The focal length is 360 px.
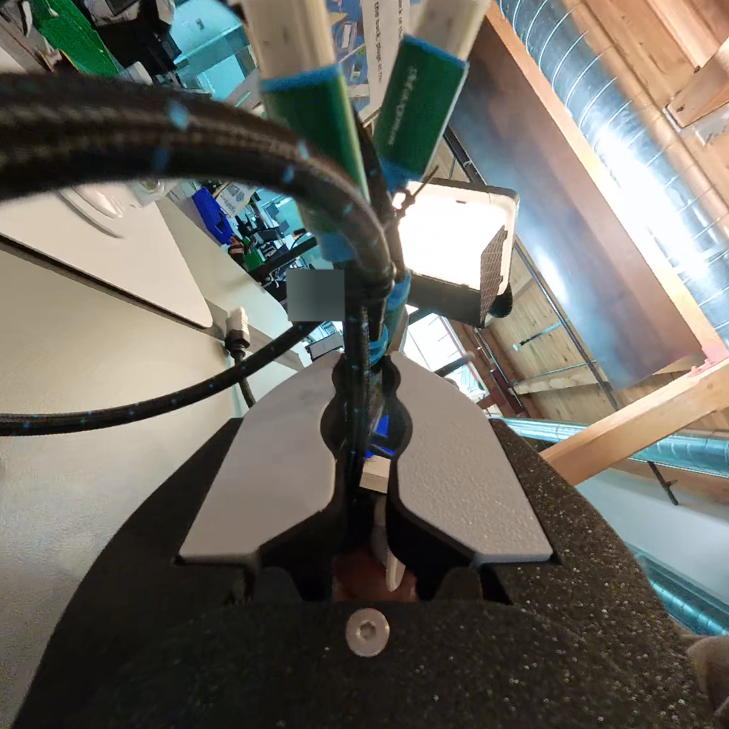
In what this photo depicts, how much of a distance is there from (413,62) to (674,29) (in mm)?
2979

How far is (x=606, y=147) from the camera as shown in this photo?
5.476 feet

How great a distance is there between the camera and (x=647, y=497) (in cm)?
341.9

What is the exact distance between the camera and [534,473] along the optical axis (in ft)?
0.252

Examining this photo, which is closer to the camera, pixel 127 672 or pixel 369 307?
pixel 127 672

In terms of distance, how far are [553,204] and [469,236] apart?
207.1cm

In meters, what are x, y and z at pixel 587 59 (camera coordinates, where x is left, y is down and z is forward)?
(-0.960, -1.309, 1.633)

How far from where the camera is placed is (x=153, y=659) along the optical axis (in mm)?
45

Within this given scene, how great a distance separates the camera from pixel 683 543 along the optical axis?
2.632m

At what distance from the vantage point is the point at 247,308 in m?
0.499

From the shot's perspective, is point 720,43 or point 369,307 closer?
point 369,307

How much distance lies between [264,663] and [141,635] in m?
0.021

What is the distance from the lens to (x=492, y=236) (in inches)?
22.39

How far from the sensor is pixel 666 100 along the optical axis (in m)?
1.964

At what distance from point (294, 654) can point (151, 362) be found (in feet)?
0.656

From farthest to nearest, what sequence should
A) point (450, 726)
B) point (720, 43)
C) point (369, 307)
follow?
point (720, 43)
point (369, 307)
point (450, 726)

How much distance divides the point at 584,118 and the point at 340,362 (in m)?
2.177

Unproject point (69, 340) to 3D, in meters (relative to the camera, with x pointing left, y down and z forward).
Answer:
(0.126, -0.010, 0.156)

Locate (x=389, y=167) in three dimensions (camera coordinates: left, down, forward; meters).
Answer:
(-0.006, -0.050, 0.096)

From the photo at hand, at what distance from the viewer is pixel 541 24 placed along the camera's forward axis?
1.720m

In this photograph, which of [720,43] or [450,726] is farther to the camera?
[720,43]

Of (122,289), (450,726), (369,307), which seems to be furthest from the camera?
(122,289)

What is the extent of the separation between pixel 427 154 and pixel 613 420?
7.289ft
